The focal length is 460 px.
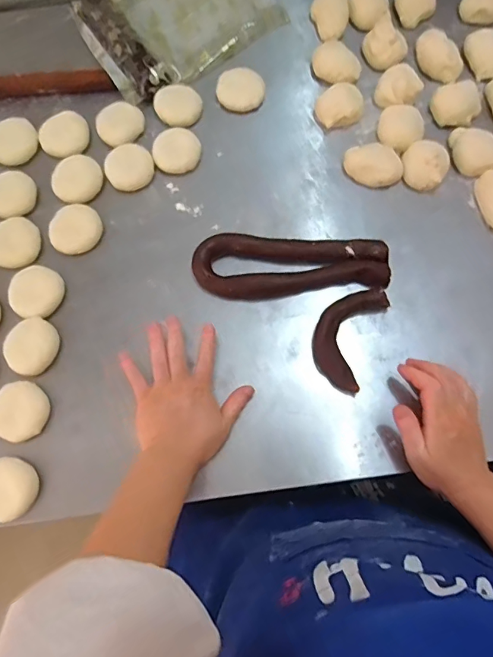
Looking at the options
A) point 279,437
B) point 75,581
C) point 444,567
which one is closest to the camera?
point 75,581

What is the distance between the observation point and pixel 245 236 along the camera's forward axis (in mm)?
595

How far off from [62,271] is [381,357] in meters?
0.425

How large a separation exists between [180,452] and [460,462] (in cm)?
28.9

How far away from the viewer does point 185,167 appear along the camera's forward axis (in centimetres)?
64.1

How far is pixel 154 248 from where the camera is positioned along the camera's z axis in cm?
61.6

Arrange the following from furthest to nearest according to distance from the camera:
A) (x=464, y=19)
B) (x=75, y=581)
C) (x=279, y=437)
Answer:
(x=464, y=19) → (x=279, y=437) → (x=75, y=581)

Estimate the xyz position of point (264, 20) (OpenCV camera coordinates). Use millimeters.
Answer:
(28, -476, 711)

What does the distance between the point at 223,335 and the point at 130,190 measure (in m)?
0.246

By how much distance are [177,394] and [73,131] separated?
416 millimetres

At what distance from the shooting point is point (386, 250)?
0.578m

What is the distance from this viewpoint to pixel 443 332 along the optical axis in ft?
1.867

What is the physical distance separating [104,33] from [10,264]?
1.225ft

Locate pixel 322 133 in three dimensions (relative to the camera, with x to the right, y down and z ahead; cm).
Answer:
(10.8, -27.6, 65.2)

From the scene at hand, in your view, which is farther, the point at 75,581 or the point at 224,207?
the point at 224,207

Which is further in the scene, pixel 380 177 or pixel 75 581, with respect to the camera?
pixel 380 177

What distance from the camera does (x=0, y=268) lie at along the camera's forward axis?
61.4 centimetres

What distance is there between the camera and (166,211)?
2.073ft

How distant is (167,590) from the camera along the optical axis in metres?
0.306

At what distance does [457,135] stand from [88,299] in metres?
0.545

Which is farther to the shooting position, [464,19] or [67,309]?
[464,19]

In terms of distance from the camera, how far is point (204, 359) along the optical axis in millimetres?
537

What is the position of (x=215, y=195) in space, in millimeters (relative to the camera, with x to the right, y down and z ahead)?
(-43, -183, 636)
